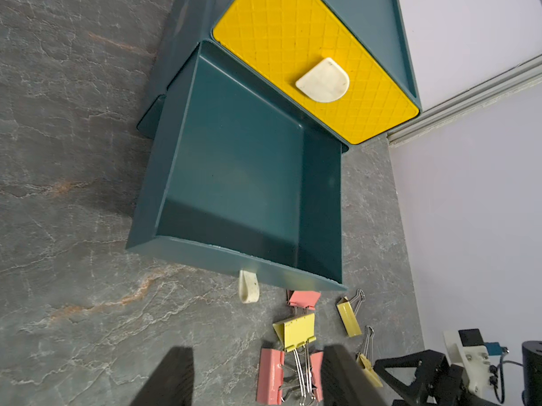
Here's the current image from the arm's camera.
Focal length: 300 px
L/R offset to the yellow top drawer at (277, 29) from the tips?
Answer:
Right by 1.7 cm.
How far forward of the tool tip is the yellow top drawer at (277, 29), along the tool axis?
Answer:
Roughly 17.5 cm.
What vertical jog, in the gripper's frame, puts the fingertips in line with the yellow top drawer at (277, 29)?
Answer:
Up by 8.8 cm.
